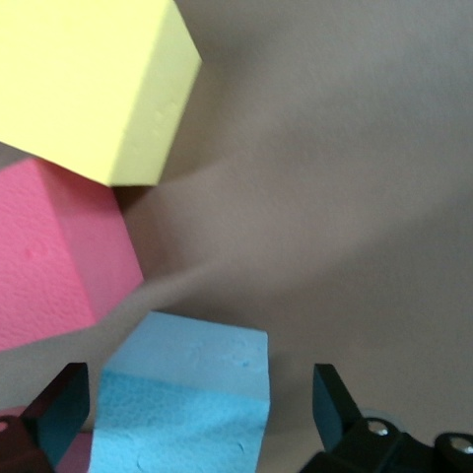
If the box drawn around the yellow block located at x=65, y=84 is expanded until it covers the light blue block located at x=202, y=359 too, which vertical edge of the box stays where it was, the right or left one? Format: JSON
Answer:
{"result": "left"}
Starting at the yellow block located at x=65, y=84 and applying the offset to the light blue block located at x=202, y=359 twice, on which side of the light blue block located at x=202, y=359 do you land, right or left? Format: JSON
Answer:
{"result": "right"}
